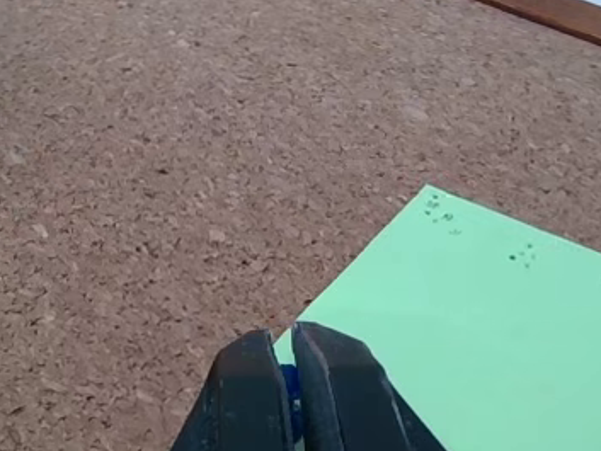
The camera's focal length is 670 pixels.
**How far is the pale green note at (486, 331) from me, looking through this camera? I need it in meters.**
0.124 meters

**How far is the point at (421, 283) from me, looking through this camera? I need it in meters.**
0.131 meters

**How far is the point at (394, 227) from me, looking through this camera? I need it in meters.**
0.142 meters

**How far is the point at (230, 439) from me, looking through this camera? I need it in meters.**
0.070 meters

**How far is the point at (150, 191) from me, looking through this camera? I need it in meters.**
0.144 meters

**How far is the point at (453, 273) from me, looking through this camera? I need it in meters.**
0.134 meters

